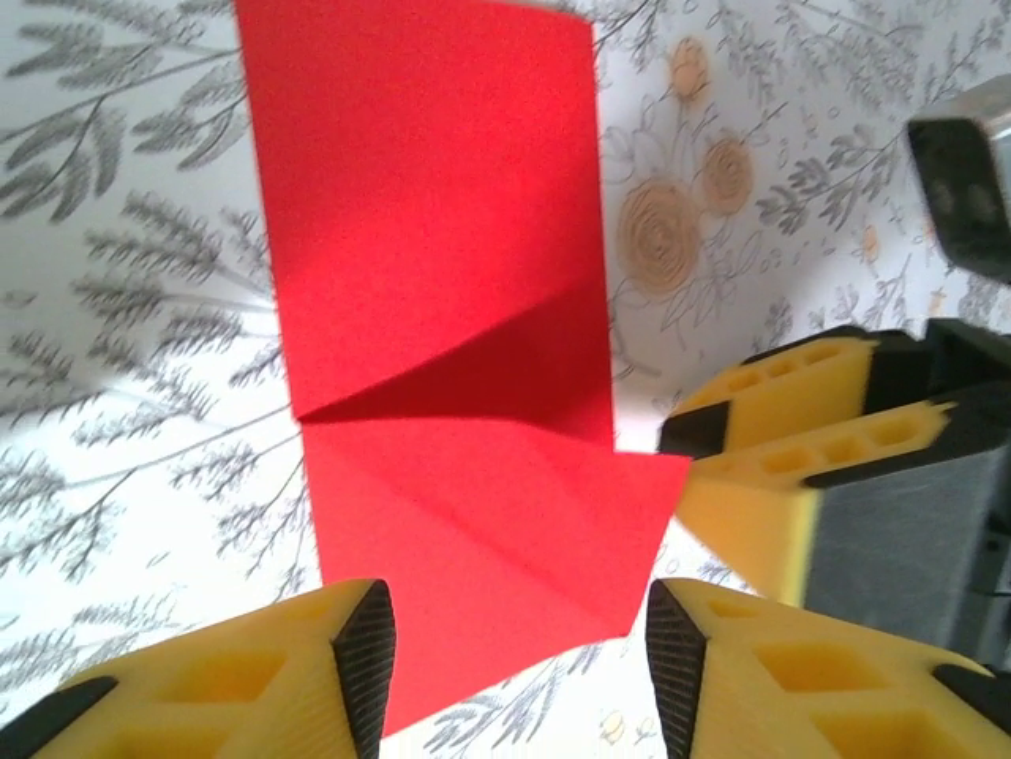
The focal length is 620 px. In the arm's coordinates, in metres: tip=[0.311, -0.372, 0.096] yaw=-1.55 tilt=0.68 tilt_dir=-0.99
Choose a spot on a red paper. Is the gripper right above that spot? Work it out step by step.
Red paper: pixel (427, 127)
Spot straight below the gripper: (350, 488)
Gap right in the picture ≈ 0.024 m
Gap up in the picture ≈ 0.092 m
Picture right, in the arm's axes = (cos(yaw), sin(yaw)) = (cos(-1.55), sin(-1.55)) = (0.021, -1.000)
Picture up, in the arm's axes = (-sin(yaw), cos(yaw)) = (1.000, 0.021)
Move = gap right × picture right + gap up × picture up = 0.024 × (0.021, -1.000) + 0.092 × (1.000, 0.021) = (0.093, -0.022) m
New position = tip + move = (0.311, -0.372) + (0.093, -0.022) = (0.404, -0.394) m
Distance to move = √(0.093² + (-0.022)²) = 0.096 m
Lined up (within 0.02 m)? 0.096 ≥ 0.02, so no
